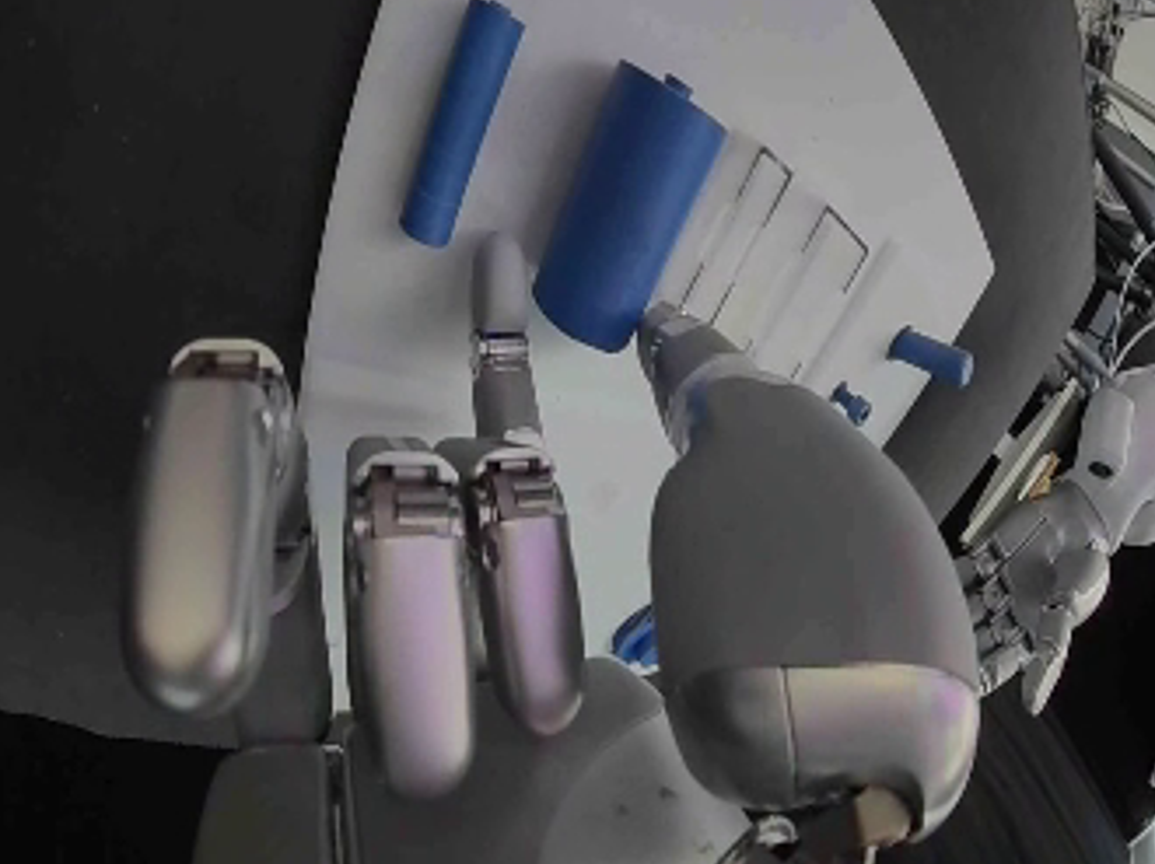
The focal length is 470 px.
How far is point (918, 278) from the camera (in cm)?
22.3
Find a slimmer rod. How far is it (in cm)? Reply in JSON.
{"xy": [456, 124], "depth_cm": 10.1}
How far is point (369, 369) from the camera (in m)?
0.14
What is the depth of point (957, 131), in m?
0.18
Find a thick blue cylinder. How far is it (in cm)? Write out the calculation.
Location: (621, 204)
Endpoints: (571, 184), (675, 234)
Size in the image = √((675 − 571)² + (234 − 184)²) = 115 px
Actual size ≈ 2.9 cm
Depth = focal length × actual size ÷ size in the image = 470 × 2.9 ÷ 115 = 11.9 cm
